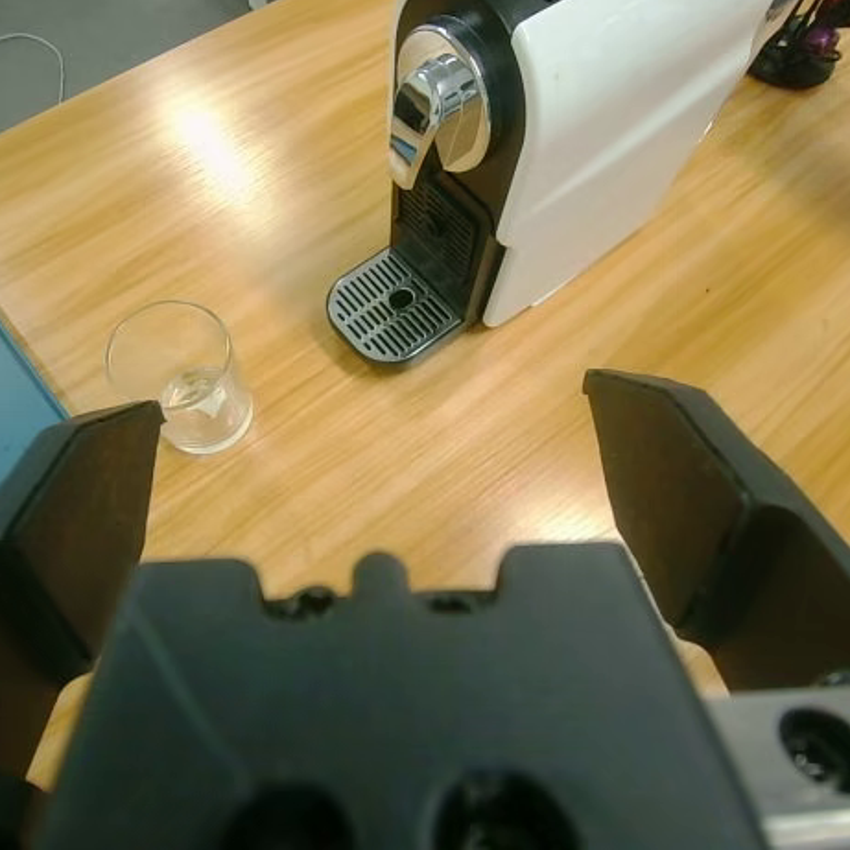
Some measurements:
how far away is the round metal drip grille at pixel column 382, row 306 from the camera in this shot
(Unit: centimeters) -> Approximately 39.5 cm.
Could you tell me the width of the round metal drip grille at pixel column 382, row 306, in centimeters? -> Approximately 8.2 cm.
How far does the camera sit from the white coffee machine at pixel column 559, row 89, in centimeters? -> Approximately 23.6 cm.
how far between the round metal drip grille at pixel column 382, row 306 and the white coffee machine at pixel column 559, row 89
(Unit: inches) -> Approximately 7.2 in.
